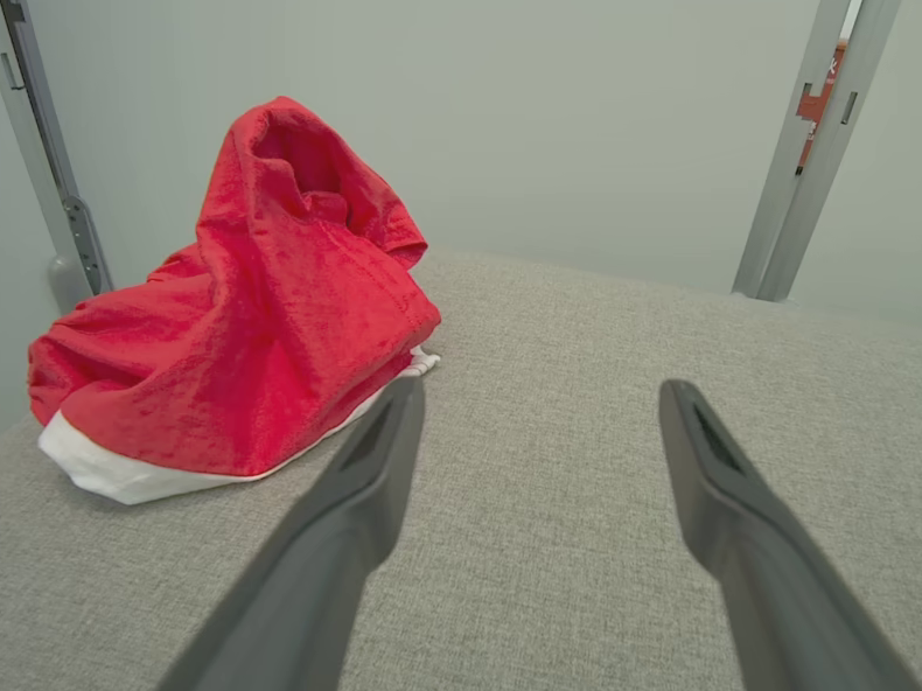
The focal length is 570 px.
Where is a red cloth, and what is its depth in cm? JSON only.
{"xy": [204, 365], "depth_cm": 22.4}
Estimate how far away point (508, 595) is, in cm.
21.0
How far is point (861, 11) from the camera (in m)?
0.589
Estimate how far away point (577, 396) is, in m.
0.308
